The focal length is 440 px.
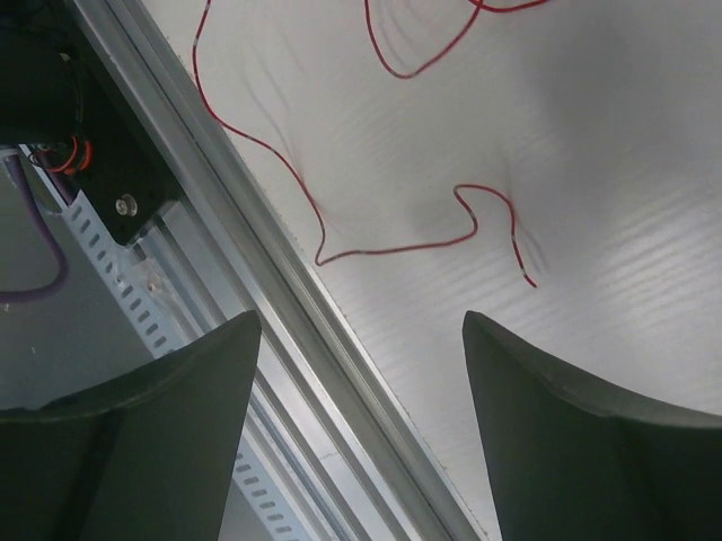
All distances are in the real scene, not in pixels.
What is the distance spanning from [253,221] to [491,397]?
174mm

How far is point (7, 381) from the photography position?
1.476ft

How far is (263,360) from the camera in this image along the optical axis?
277mm

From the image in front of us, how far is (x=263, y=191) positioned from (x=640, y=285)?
0.183m

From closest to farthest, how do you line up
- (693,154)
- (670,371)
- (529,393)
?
(529,393), (693,154), (670,371)

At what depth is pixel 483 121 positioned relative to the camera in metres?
0.179

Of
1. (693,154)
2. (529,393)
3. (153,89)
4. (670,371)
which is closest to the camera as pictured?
(529,393)

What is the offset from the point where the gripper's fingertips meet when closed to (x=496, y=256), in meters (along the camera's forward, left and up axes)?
(0.045, -0.061, 0.026)

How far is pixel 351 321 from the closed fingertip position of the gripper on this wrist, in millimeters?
91

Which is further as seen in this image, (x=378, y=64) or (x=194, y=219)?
(x=194, y=219)

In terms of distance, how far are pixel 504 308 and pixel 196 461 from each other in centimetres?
14.7

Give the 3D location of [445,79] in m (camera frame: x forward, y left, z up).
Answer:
(0.181, -0.034, 0.081)

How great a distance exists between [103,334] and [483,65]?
1.099ft

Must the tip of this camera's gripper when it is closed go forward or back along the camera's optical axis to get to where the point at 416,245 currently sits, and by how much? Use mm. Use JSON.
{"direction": "forward", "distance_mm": 60}

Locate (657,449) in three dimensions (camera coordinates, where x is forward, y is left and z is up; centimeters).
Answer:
(5.2, -3.5, -2.1)

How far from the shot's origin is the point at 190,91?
0.789ft

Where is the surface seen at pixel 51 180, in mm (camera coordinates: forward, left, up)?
(318, 227, 70)

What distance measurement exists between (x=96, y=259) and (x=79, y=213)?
0.035 metres

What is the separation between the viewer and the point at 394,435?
25.1 cm

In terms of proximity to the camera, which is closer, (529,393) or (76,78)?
(529,393)

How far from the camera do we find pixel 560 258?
7.19 inches

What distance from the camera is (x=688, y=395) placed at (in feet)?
0.581

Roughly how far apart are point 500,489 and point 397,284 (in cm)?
12.1

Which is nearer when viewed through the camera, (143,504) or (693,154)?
(143,504)

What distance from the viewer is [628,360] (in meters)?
0.183

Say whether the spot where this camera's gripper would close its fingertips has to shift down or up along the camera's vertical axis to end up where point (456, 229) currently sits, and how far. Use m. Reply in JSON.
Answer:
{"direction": "up", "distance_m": 0.039}

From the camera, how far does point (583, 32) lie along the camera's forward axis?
15.6 cm
